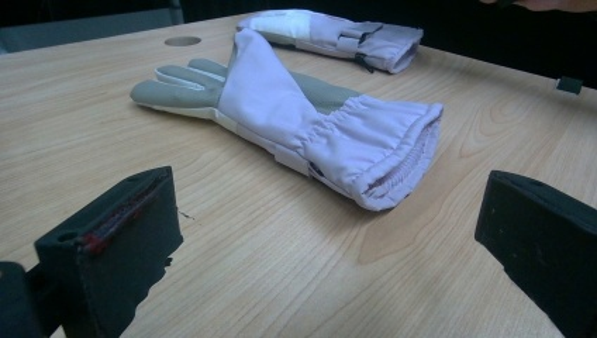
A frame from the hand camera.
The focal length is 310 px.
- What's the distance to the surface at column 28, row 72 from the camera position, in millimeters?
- 324 millimeters
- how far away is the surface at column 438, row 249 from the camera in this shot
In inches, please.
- 6.2 inches
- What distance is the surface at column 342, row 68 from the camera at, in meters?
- 0.361 meters
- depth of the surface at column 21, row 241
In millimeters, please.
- 152 millimeters
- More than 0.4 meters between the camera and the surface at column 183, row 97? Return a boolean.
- False
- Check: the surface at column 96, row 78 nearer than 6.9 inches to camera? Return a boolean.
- False
